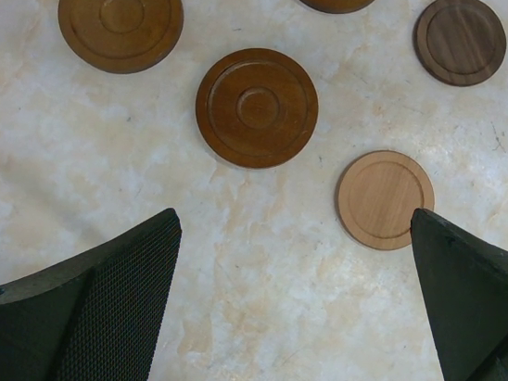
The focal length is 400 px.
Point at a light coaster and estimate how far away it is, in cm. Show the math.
Pixel: (386, 200)
Edges: (356, 240), (409, 156)
Size in the image = sqrt((409 - 356)**2 + (240 - 156)**2) = 99 px
True size ~ 9.1 cm
Depth = focal length * true size / size in the image = 400 * 9.1 / 99 = 36.8 cm
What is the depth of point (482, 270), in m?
0.093
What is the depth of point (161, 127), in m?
0.363
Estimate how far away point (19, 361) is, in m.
0.062
